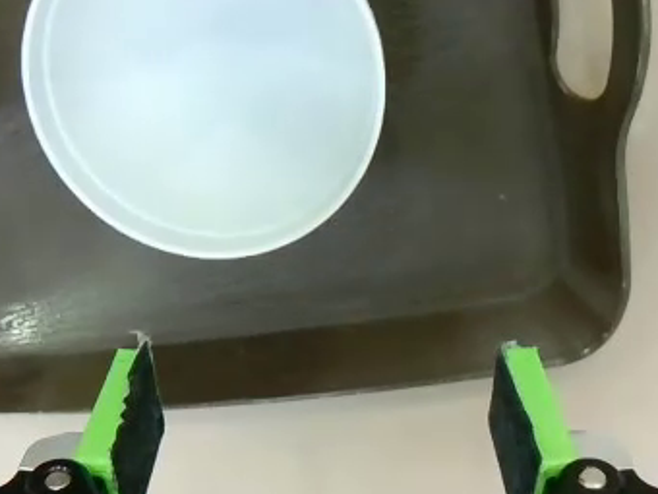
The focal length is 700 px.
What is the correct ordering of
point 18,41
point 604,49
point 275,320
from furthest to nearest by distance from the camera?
1. point 275,320
2. point 18,41
3. point 604,49

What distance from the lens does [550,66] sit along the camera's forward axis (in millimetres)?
235

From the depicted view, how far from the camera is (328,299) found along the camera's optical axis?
296mm

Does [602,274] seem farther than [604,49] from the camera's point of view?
Yes

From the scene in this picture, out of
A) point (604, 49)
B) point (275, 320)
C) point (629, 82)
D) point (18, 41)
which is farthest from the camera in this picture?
point (275, 320)

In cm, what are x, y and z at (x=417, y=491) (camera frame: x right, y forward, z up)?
(4.6, 35.4, -12.8)

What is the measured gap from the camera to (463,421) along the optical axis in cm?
32.6

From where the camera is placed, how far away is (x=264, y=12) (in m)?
0.234

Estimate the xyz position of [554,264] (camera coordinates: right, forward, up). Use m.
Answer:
(0.091, 0.275, -0.008)

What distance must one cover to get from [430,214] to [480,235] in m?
0.022

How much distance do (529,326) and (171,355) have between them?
160mm

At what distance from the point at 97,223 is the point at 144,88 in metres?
0.077

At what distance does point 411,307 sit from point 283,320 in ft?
0.183

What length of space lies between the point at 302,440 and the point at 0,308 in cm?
16.5

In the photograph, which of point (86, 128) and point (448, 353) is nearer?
point (86, 128)

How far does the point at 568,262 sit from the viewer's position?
27.3cm

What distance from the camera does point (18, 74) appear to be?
0.866 ft

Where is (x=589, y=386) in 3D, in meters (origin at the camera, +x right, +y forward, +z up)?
(0.120, 0.308, -0.066)

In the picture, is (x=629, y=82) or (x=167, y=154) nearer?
(x=629, y=82)

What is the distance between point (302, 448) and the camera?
348 millimetres

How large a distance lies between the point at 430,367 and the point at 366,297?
0.129 ft

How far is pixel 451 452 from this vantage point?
0.337 meters

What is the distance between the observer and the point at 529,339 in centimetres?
27.6
